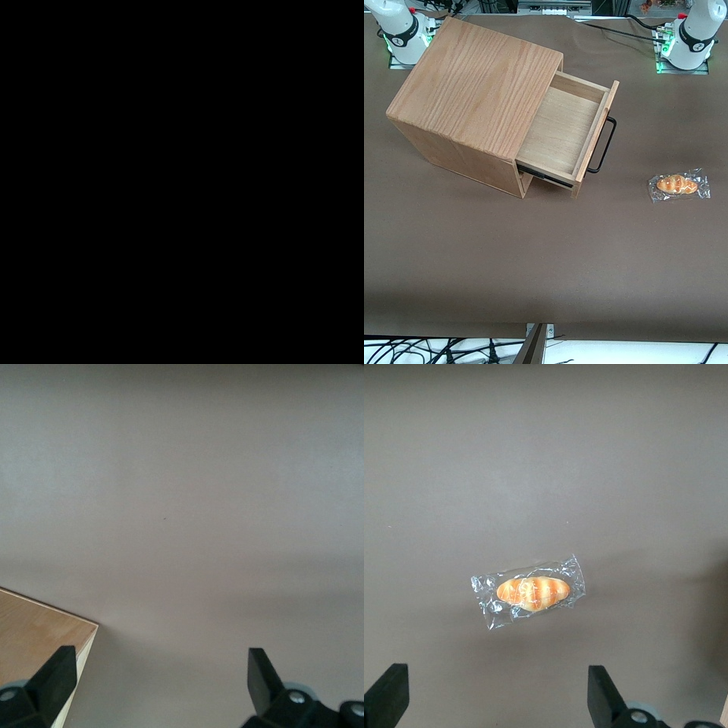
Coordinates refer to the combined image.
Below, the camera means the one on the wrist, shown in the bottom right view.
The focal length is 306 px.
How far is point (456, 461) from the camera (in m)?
0.56
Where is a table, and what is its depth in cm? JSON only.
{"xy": [421, 483], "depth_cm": 55.9}
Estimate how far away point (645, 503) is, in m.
0.56
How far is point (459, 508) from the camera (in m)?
0.56
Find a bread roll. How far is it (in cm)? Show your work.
Location: (533, 592)
Endpoints: (499, 598), (569, 590)
Span in the image = sqrt((569 - 499)**2 + (598 - 590)**2) = 70 px
Real span ~ 13.0 cm
Distance = focal length * real span / span in the image = 306 * 13.0 / 70 = 56.8 cm
